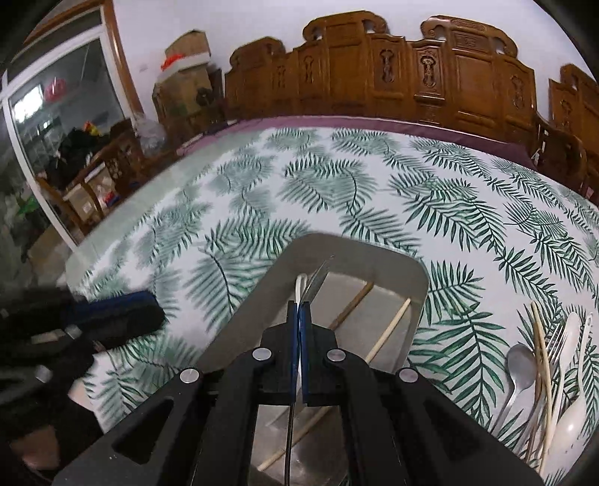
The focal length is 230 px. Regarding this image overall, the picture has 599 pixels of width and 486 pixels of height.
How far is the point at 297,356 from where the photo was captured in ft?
0.270

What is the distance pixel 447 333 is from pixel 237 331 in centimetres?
18.1

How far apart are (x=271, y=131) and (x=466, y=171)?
599mm

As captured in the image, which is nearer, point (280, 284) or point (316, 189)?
point (280, 284)

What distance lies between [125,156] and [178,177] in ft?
2.271

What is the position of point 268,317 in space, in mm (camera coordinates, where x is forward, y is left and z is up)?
(204, 27, -60)

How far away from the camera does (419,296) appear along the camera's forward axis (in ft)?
0.542

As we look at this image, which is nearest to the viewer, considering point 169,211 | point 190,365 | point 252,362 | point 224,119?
point 252,362

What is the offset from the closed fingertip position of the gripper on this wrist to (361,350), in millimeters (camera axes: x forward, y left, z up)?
(45, -52, -45)

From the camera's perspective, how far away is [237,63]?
1.303 m

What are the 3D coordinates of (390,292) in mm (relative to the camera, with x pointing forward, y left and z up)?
(204, -87, -38)

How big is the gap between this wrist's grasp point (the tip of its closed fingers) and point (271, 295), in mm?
76

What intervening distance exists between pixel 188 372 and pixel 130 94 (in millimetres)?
2369

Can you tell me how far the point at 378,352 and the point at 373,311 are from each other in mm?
40

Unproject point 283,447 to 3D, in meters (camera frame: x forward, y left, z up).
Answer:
(0.128, 0.011, -0.148)

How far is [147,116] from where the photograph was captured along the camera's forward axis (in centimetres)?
149.0

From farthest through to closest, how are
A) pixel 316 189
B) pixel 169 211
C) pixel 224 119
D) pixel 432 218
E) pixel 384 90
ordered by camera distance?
1. pixel 224 119
2. pixel 384 90
3. pixel 169 211
4. pixel 316 189
5. pixel 432 218

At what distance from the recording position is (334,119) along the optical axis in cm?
107.7

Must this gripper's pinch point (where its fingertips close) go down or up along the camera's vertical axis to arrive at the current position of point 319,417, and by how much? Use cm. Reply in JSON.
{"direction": "down", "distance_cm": 8.9}

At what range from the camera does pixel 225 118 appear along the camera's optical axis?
5.474 feet

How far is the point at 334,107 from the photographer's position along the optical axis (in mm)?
1140

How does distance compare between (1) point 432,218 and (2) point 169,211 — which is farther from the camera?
(2) point 169,211

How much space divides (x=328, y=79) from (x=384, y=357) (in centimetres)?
142.0

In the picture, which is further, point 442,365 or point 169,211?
point 169,211

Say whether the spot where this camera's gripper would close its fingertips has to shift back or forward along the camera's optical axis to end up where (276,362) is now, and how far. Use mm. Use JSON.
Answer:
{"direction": "back", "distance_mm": 51}

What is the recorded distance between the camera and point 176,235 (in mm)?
359

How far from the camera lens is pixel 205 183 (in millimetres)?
491
